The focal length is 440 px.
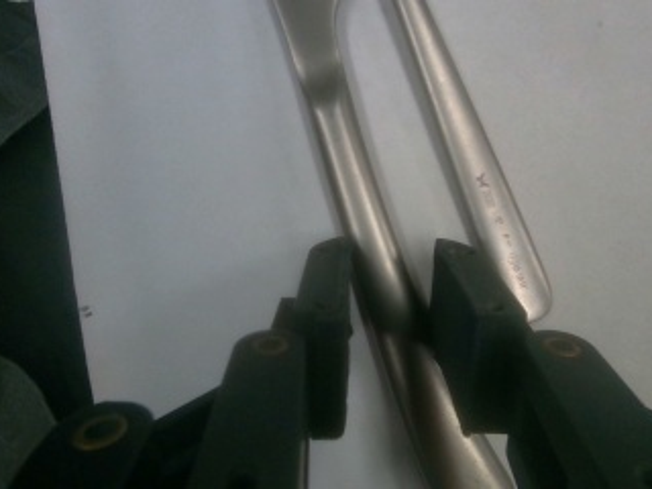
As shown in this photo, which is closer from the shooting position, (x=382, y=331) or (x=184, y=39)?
(x=382, y=331)

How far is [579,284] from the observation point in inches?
4.29

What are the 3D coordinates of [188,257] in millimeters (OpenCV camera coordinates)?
(-34, 3, 114)

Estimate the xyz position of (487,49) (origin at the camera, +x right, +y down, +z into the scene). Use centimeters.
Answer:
(4.2, -5.0, 11.2)

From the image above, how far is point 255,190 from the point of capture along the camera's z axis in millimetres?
114

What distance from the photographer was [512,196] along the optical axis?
111 millimetres

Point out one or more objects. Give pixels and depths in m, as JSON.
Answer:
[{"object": "knife handle", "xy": [490, 204], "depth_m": 0.110}]

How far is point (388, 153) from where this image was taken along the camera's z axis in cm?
11.0

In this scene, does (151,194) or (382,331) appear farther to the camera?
(151,194)

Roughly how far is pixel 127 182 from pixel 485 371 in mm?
96

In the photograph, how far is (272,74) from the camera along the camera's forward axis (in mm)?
112

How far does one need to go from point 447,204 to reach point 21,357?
162mm

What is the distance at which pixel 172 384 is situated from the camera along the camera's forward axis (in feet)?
0.369

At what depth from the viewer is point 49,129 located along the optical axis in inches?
6.54

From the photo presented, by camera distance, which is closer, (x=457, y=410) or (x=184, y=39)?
(x=457, y=410)

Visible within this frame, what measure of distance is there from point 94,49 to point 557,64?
120 millimetres

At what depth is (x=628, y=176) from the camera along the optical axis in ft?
0.359

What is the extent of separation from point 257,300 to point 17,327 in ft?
0.366
